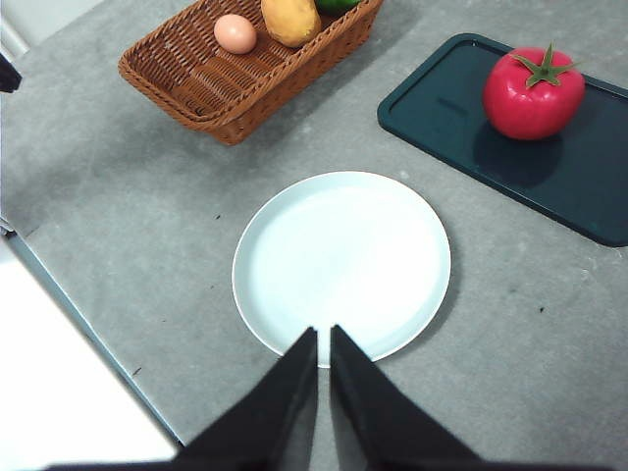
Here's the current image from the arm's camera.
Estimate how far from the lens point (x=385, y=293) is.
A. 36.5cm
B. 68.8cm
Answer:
A. 36.5cm
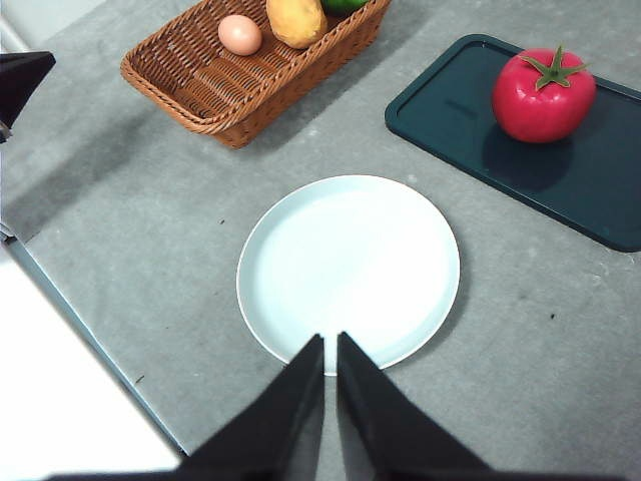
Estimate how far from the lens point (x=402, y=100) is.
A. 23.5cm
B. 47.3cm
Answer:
B. 47.3cm
